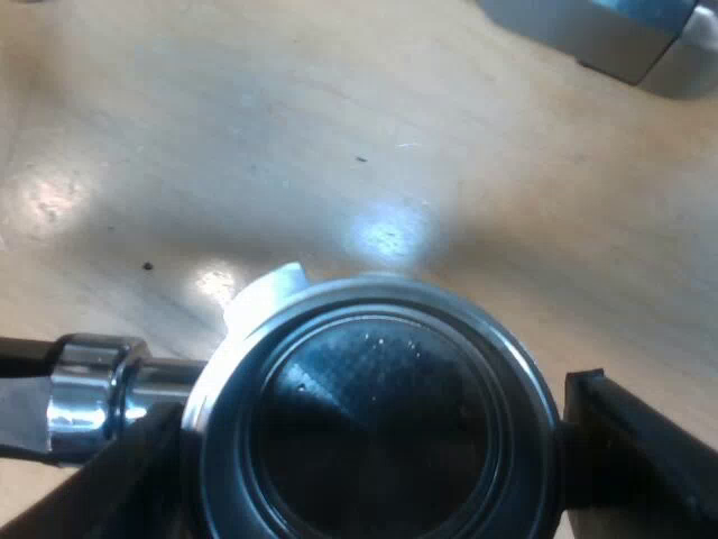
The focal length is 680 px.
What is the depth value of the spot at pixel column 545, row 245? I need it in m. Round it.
0.27 m.
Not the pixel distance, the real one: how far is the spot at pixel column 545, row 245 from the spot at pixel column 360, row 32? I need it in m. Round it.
0.11 m.
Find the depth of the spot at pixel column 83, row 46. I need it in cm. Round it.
29 cm.
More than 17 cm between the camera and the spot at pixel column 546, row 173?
Yes.
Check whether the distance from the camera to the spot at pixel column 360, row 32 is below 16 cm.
No.
